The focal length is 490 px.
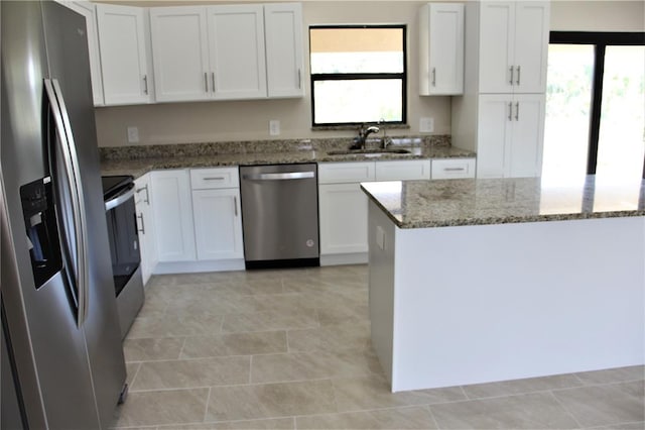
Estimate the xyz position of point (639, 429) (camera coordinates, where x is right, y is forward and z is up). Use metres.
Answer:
(1.25, 1.92, -0.84)

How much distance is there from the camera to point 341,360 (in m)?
2.49

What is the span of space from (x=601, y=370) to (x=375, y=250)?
1.22m

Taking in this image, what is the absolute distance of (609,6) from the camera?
439 cm

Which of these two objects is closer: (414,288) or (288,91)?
(414,288)

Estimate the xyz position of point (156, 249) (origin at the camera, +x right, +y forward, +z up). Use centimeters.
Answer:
(-128, 374, -27)

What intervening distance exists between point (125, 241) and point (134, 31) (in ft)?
5.93

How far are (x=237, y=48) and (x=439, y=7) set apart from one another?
1.68 m

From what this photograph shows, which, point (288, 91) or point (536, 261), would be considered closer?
point (536, 261)

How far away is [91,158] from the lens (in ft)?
6.11

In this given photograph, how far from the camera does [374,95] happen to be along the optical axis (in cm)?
440

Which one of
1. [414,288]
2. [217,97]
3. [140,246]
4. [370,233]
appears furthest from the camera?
[217,97]

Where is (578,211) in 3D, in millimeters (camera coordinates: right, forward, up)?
(1042, 1975, 14)

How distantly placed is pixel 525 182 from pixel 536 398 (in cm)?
109

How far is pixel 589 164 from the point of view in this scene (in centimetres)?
477

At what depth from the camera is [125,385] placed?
7.24ft

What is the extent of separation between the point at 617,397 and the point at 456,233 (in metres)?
1.03

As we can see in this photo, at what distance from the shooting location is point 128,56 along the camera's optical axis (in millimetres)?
3730

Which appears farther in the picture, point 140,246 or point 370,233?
point 140,246

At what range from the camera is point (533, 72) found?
12.8 ft

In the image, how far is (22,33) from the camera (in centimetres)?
135

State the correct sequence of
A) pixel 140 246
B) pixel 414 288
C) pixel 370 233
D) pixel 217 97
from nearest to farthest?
pixel 414 288, pixel 370 233, pixel 140 246, pixel 217 97

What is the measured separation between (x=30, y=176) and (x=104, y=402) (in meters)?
0.96
